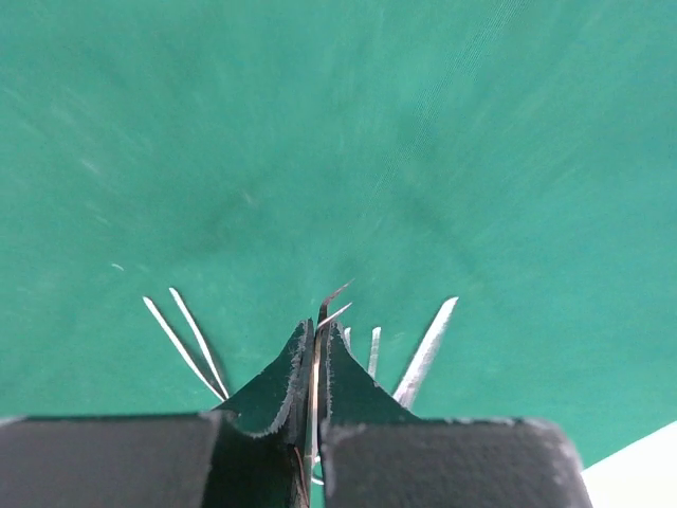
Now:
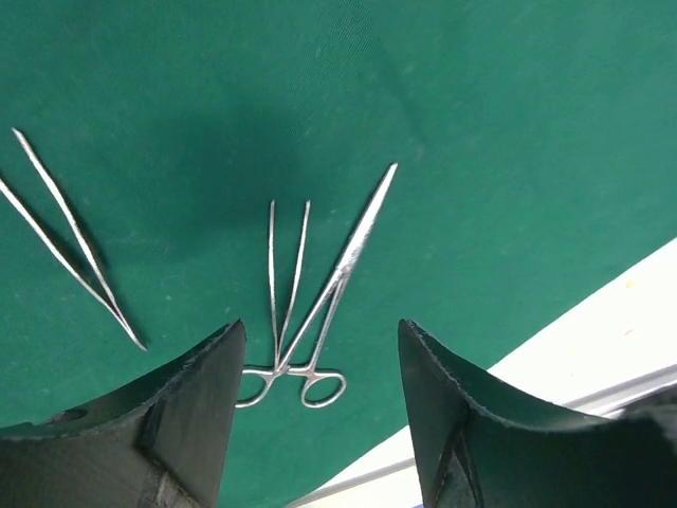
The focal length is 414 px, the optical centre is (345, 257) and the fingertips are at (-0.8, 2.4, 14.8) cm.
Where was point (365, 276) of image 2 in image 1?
[435, 385]
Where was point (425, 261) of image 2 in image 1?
[492, 375]
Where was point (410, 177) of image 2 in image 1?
[470, 307]
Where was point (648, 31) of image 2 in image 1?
out of view
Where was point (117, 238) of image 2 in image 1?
[232, 353]
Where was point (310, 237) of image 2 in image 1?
[380, 354]
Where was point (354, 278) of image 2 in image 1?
[424, 387]
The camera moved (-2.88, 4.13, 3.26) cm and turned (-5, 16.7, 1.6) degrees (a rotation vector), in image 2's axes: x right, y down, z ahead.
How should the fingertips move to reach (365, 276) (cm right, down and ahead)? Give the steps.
Same point in image 1: (435, 385)
Lens distortion: small
With the camera's turn undone = (435, 385) rotated by (5, -16.7, -1.6) degrees = (315, 343)
Disparity in y = 343 - 276 = 67 px
Pixels from centre = 343 - 257 = 86 px
Depth = (focal length × move down - pixels from centre × move ahead) / disparity = (414 × 4.13 - 86 × 3.26) / 67 = (1709.82 - 280.36) / 67 = 1429.46 / 67 = 21.3 cm
Right of the camera = (x - centre x) × depth / focal length = (365 - 345) × 21.3 / 414 = 1.0 cm
Down from the camera = (y - centre y) × depth / focal length = (276 - 257) × 21.3 / 414 = 1.0 cm
Offset = (right, down, depth) - fingertips = (1.0, 1.0, 21.3) - (-0.8, 2.4, 14.8) = (1.8, -1.4, 6.5) cm
Is that point where the fingertips would close? no
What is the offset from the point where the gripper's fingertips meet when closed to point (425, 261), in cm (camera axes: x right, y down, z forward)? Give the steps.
Same point in image 1: (492, 375)
Lens distortion: small
With the camera's turn undone = (492, 375) rotated by (5, -16.7, -1.6) degrees = (366, 329)
Disparity in y = 329 - 261 = 68 px
Pixels from centre = 329 - 257 = 72 px
Depth = (focal length × move down - pixels from centre × move ahead) / disparity = (414 × 4.13 - 72 × 3.26) / 68 = (1709.82 - 234.72) / 68 = 1475.1 / 68 = 21.7 cm
Right of the camera = (x - centre x) × depth / focal length = (425 - 345) × 21.7 / 414 = 4.2 cm
Down from the camera = (y - centre y) × depth / focal length = (261 - 257) × 21.7 / 414 = 0.2 cm
Offset = (right, down, depth) - fingertips = (4.2, 0.2, 21.7) - (-0.8, 2.4, 14.8) = (5.0, -2.2, 6.9) cm
Is that point where the fingertips would close? no
